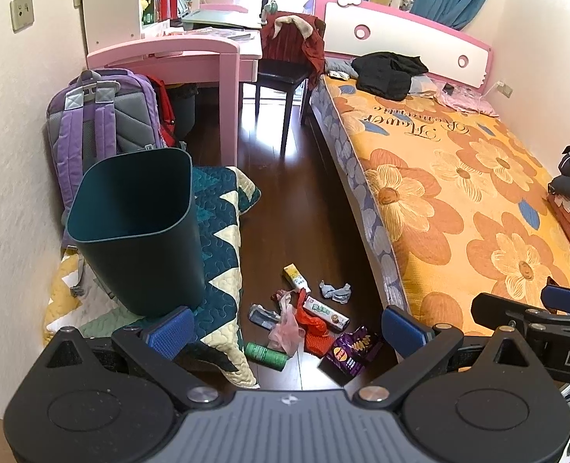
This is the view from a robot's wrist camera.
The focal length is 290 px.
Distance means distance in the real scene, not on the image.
The segment joining point column 207, row 254 and point column 486, row 58 has a length of 256.5 cm.
Relative to the camera, point column 486, row 58 sits at a depth of 166.4 cm.
Point column 391, row 224 and point column 480, row 429 sit about 88.1 cm from each other.
